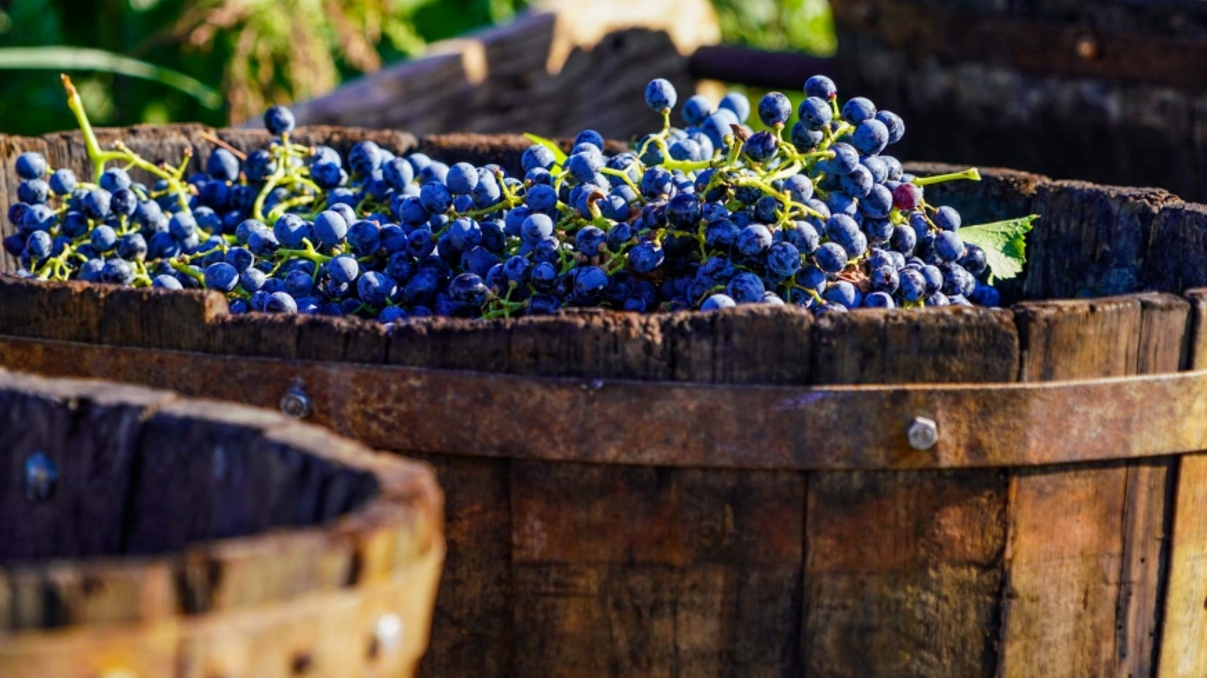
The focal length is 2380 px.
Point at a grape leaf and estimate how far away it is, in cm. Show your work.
Pixel: (1001, 245)
Opposite edges: (959, 228), (1024, 253)
Apparent span = √((1024 - 959)² + (253 - 228)²) = 70 px
Actual span ≈ 3.7 cm
Distance = focal length × actual span / apparent span = 2380 × 3.7 / 70 = 125.8 cm
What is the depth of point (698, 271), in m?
1.174
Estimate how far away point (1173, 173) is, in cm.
174.2
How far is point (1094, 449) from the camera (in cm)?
111.9
